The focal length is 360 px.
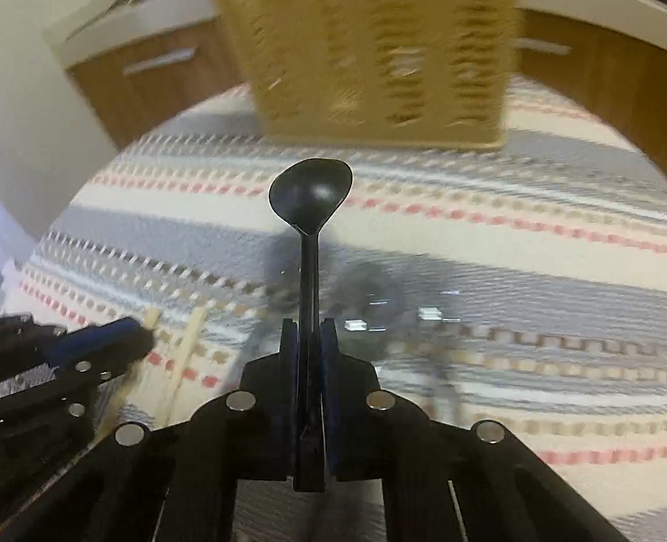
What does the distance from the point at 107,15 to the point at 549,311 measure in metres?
0.692

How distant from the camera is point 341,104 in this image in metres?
0.218

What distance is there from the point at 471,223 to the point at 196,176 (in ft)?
0.665

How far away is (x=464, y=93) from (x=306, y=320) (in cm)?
16.9

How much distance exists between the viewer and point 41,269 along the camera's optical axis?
23.8 cm

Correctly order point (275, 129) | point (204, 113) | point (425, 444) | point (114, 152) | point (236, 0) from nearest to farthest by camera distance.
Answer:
point (425, 444) < point (236, 0) < point (275, 129) < point (204, 113) < point (114, 152)

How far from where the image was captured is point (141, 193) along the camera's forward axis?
0.853 ft

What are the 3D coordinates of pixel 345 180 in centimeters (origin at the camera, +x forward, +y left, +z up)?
(15.6, -0.6, 4.0)

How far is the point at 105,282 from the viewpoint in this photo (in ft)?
0.709

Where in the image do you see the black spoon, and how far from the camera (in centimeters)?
[310, 193], 14.8 centimeters

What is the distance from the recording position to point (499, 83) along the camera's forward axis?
0.178 metres

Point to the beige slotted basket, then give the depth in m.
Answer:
(373, 39), 0.170 m

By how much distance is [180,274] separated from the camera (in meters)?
0.209

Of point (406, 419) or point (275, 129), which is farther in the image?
point (275, 129)

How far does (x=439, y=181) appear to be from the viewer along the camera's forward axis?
0.214m

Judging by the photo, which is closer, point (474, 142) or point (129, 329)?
point (129, 329)

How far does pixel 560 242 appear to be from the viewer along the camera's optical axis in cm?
17.6

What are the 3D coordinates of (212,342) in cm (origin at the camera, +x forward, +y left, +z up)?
(18.1, 6.4, -3.9)

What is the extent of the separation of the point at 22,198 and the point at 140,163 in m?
0.363
